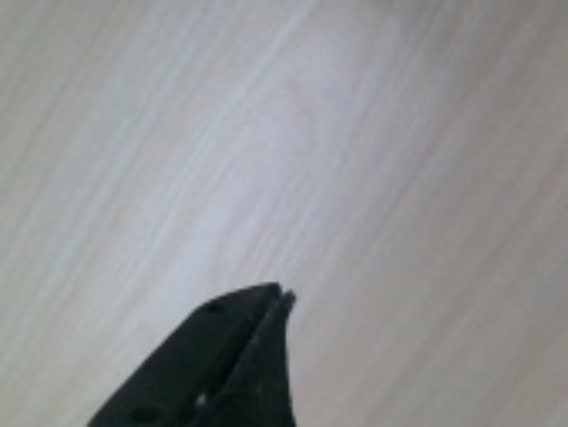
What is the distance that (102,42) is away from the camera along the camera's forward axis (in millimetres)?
320

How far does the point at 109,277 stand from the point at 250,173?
3.00 inches

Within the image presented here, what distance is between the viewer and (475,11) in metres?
0.291

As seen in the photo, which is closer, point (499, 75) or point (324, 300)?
point (499, 75)

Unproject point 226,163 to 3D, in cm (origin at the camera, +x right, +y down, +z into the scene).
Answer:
(-2.2, -2.0, 31.8)

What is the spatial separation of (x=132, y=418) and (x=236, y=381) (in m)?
0.014

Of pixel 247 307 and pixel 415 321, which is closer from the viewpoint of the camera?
pixel 247 307

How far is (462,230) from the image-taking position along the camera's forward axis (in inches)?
11.98

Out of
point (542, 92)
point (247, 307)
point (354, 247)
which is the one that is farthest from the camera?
point (354, 247)

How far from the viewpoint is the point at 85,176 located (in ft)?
1.078

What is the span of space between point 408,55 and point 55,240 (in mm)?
167

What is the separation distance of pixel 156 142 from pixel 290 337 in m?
0.098

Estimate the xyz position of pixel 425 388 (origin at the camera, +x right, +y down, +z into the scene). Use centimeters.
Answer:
(6.2, 7.8, 31.7)

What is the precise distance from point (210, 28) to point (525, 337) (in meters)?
0.184

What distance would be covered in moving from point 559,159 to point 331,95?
98mm

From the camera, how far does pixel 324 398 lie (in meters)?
0.326

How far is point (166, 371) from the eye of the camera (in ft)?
0.264

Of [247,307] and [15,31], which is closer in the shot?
[247,307]

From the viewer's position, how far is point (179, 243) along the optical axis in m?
0.326

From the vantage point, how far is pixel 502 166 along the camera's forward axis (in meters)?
0.298

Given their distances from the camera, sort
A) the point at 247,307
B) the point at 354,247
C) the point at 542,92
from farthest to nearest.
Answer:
the point at 354,247
the point at 542,92
the point at 247,307

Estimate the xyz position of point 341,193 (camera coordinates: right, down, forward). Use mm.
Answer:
(25, -8, 311)

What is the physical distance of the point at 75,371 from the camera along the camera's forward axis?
34.2 centimetres
